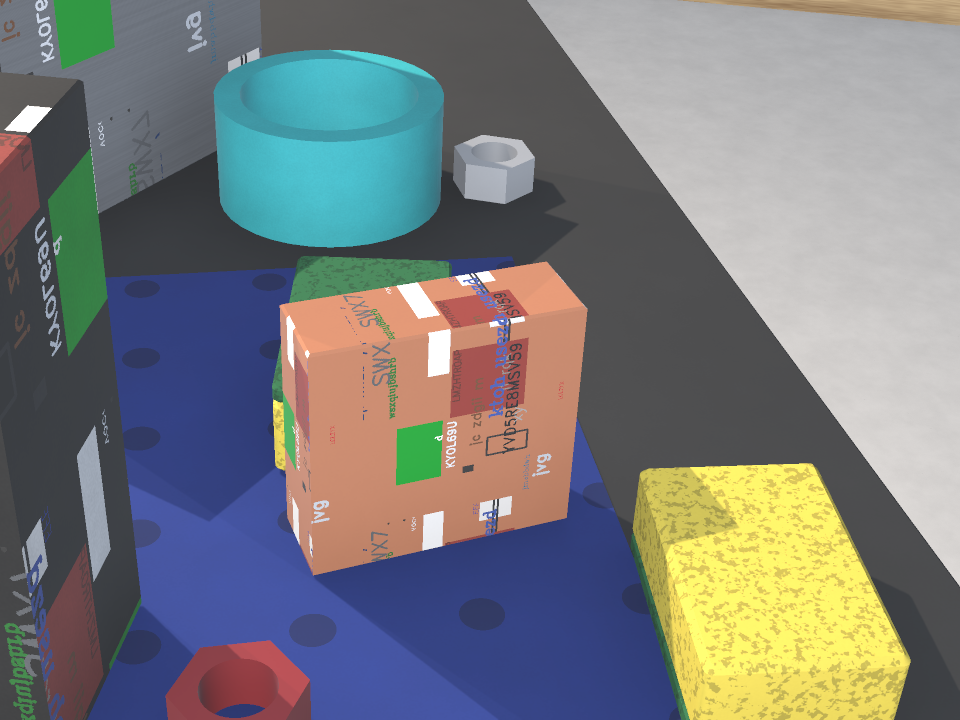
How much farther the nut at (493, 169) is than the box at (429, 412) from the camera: 8.6 inches.
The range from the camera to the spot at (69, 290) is 13.5 inches.
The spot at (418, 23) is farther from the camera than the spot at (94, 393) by 18.2 inches.
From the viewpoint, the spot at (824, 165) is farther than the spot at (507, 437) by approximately 80.3 inches.
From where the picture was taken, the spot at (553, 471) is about 17.9 inches away.
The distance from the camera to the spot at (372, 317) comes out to 16.3 inches.
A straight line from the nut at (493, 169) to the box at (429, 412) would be 9.5 inches long.
